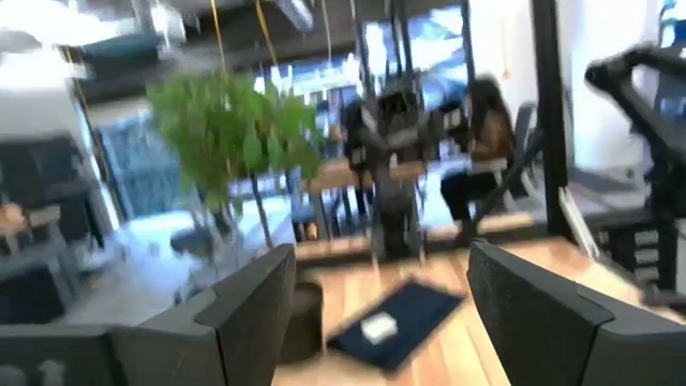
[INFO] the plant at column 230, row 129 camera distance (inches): 16
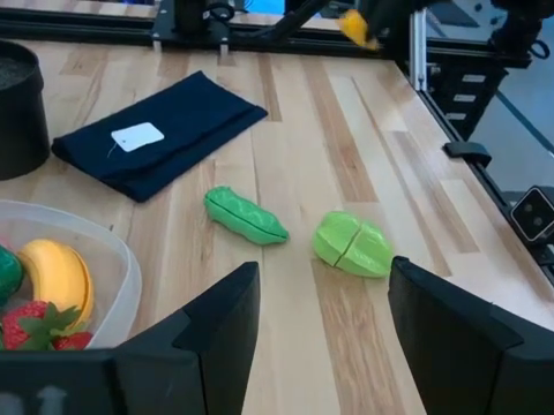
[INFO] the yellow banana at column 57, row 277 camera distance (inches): 11
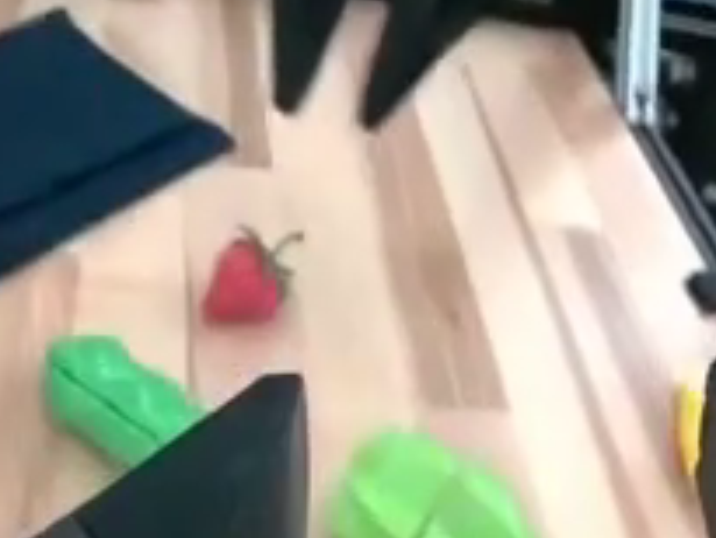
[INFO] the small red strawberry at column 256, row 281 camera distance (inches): 18
